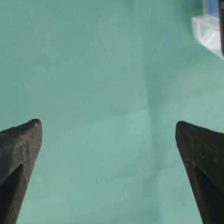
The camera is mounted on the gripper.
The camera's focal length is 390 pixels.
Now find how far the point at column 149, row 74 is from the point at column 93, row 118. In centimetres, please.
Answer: 8.0 cm
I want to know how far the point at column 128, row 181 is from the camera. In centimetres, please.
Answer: 47.6 cm
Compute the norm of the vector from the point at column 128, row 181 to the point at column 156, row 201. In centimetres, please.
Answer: 5.2 cm
